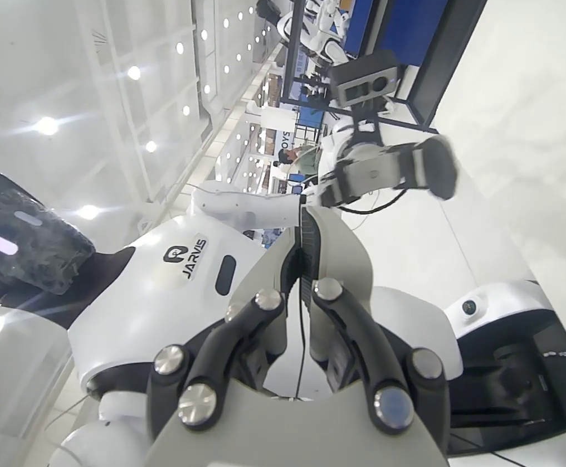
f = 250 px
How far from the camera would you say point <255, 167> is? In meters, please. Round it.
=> 5.41 meters
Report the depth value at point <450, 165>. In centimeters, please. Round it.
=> 22 centimeters
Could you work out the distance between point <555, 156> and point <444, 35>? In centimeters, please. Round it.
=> 120 centimeters
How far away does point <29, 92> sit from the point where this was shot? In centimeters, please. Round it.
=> 246 centimeters
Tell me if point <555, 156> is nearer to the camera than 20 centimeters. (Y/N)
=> N
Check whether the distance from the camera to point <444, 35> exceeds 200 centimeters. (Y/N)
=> N
